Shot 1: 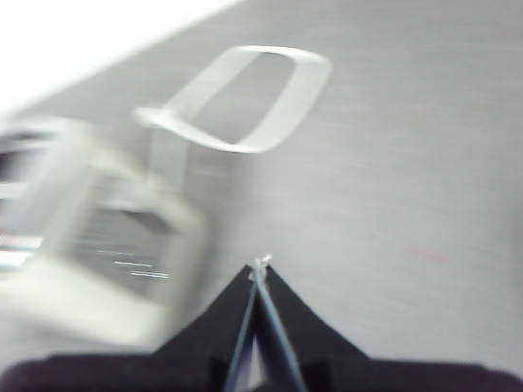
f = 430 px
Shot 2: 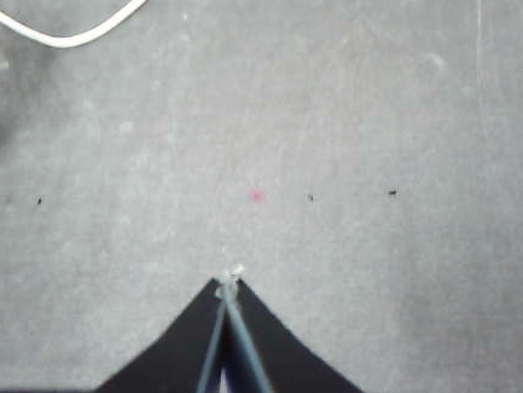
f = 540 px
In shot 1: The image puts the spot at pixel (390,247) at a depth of 35.6 centimetres.
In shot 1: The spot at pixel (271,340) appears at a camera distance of 9.9 centimetres.
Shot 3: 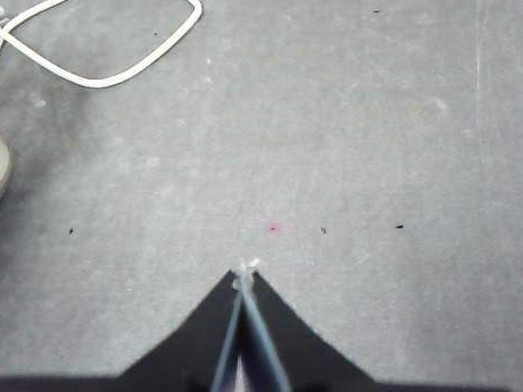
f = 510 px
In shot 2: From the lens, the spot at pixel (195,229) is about 36.4 centimetres away.
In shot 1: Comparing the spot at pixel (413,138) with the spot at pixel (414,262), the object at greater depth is the spot at pixel (413,138).
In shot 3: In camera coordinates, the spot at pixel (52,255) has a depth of 38.9 centimetres.
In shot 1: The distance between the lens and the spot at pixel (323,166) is 44.1 centimetres.
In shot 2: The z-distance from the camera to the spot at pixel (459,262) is 33.0 centimetres.
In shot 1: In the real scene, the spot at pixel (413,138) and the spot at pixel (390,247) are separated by 11.3 centimetres, point to point.
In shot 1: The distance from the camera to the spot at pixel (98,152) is 35.9 centimetres.
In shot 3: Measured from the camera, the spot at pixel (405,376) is 30.7 centimetres away.
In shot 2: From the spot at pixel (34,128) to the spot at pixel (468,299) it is 33.9 centimetres.
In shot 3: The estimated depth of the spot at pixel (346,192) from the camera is 38.5 centimetres.
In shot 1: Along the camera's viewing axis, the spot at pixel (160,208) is 40.7 centimetres out.
